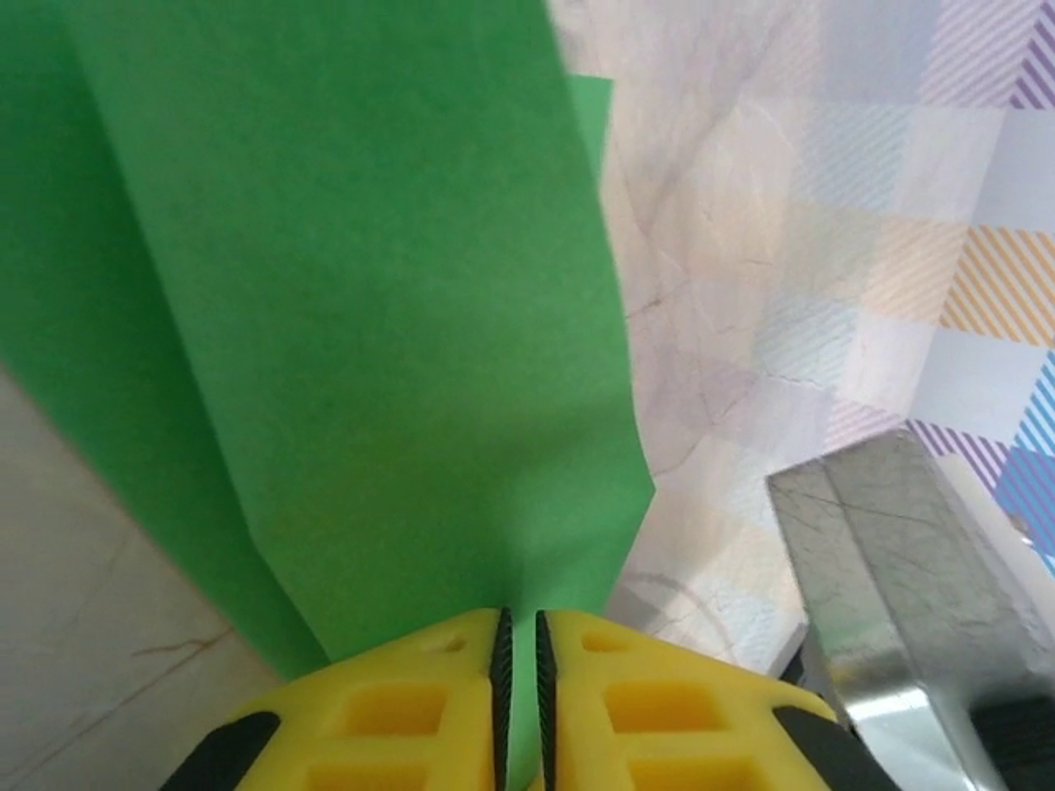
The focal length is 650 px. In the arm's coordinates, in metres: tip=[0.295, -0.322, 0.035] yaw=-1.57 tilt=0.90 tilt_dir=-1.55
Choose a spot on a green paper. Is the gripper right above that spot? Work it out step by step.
Green paper: pixel (89, 341)
Spot straight below the gripper: (440, 593)
Gap right in the image ≈ -0.037 m
Gap up in the image ≈ 0.053 m
Image right, in the arm's axes = (cos(yaw), sin(yaw)) = (cos(-1.57), sin(-1.57)) = (0.001, -1.000)
Image up, in the arm's axes = (-sin(yaw), cos(yaw)) = (1.000, 0.001)
Move = gap right · image right + gap up · image up = -0.037 · (0.001, -1.000) + 0.053 · (1.000, 0.001) = (0.053, 0.037) m
New position = tip + move = (0.295, -0.322) + (0.053, 0.037) = (0.348, -0.285) m
Distance to move = √(0.053² + 0.037²) = 0.065 m
Lined up (within 0.02 m)? 0.065 ≥ 0.02, so no
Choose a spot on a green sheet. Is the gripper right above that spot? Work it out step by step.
Green sheet: pixel (365, 201)
Spot straight below the gripper: (440, 593)
Gap right in the image ≈ -0.013 m
Gap up in the image ≈ 0.062 m
Image right, in the arm's axes = (cos(yaw), sin(yaw)) = (cos(-1.57), sin(-1.57)) = (0.001, -1.000)
Image up, in the arm's axes = (-sin(yaw), cos(yaw)) = (1.000, 0.001)
Move = gap right · image right + gap up · image up = -0.013 · (0.001, -1.000) + 0.062 · (1.000, 0.001) = (0.062, 0.013) m
New position = tip + move = (0.295, -0.322) + (0.062, 0.013) = (0.357, -0.309) m
Distance to move = √(0.062² + 0.013²) = 0.063 m
Lined up (within 0.02 m)? 0.063 ≥ 0.02, so no
